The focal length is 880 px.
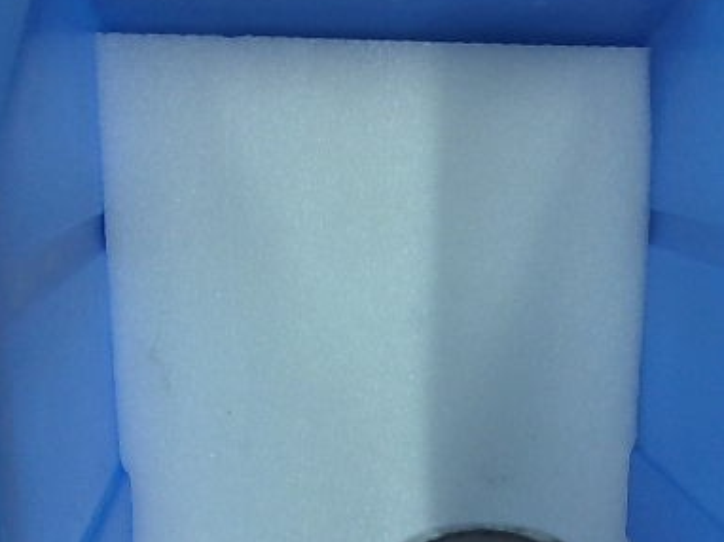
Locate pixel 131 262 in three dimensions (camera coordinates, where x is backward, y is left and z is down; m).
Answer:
(-0.281, 0.072, -0.003)

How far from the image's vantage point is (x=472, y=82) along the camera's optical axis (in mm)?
283

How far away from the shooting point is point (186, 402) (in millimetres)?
289

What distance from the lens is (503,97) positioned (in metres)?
0.285

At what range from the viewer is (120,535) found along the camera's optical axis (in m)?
0.278

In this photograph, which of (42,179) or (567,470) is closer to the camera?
(42,179)

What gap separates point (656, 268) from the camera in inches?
11.30

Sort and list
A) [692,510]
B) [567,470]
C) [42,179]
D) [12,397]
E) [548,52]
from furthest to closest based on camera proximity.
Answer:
[567,470] → [548,52] → [692,510] → [42,179] → [12,397]

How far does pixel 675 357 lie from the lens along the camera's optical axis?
27.5 cm

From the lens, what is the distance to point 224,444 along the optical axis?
29.2 cm

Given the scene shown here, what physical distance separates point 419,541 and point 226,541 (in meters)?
0.167

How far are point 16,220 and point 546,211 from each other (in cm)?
16.9

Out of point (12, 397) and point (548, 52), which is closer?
point (12, 397)

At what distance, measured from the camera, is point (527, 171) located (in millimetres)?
290

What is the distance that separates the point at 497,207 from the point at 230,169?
88mm

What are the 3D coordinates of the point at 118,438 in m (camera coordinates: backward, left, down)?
(-0.291, 0.079, 0.055)

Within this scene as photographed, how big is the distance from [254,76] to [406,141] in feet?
0.168

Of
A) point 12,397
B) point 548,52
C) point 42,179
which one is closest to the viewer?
point 12,397

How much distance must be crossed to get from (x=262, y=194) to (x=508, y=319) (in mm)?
94

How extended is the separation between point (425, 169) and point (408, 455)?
100mm

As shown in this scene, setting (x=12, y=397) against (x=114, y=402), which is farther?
(x=114, y=402)

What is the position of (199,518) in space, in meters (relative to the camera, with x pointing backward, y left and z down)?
(-0.296, 0.054, 0.083)

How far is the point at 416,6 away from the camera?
0.852 feet
